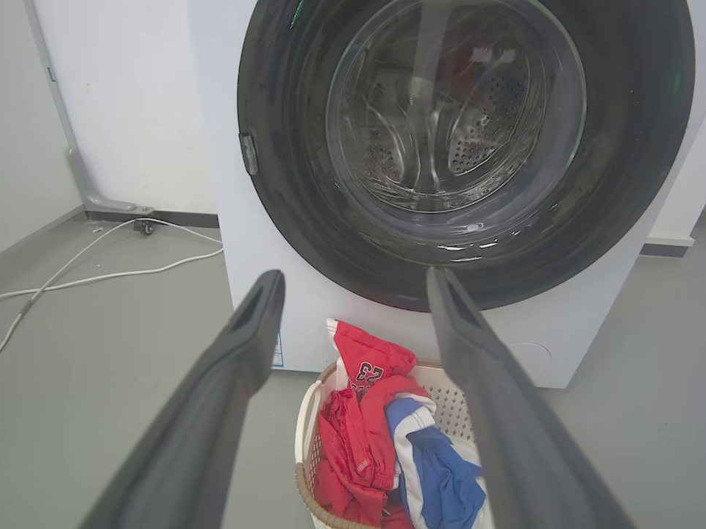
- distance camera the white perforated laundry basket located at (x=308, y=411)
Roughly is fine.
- That's 0.47 m.
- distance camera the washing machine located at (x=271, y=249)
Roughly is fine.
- That's 0.54 m.
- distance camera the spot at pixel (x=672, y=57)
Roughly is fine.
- That's 0.32 m.
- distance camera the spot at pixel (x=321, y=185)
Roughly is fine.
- That's 0.46 m.
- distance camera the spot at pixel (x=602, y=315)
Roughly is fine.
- That's 0.56 m.
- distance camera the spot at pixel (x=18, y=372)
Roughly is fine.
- That's 0.71 m.
